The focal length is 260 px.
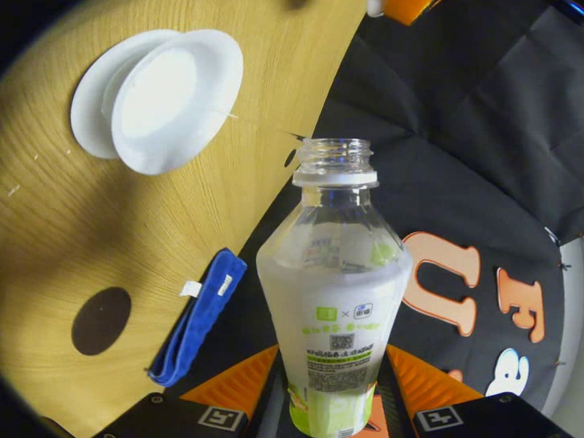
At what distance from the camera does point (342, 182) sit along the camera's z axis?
0.272ft

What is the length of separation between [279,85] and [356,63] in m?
0.455

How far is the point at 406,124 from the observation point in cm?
77.5

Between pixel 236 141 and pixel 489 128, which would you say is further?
pixel 489 128

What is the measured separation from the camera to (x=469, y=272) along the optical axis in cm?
64.4

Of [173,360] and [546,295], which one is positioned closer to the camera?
[173,360]

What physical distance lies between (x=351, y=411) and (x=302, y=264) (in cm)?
11.0

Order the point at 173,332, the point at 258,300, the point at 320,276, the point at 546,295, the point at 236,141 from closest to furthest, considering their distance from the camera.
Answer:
the point at 320,276 → the point at 236,141 → the point at 173,332 → the point at 258,300 → the point at 546,295

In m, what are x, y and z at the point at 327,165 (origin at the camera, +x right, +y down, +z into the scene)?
(0.011, -0.021, 0.085)

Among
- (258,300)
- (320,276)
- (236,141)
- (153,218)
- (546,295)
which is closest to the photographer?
(320,276)

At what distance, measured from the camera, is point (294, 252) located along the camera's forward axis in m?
0.082

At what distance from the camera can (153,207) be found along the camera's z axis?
0.853 ft

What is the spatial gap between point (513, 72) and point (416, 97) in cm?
44.4

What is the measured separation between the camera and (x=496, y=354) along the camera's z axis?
0.495 meters

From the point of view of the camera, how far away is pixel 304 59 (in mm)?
374

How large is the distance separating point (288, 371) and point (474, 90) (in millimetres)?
917

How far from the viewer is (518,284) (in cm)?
65.9

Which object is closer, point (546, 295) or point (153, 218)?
point (153, 218)

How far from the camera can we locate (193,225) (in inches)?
14.62

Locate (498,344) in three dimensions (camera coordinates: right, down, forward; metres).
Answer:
(0.626, 0.440, 0.516)

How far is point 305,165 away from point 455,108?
826 mm

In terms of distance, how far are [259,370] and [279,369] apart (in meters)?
0.010

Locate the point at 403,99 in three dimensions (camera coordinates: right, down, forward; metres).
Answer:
(0.336, -0.443, 0.688)
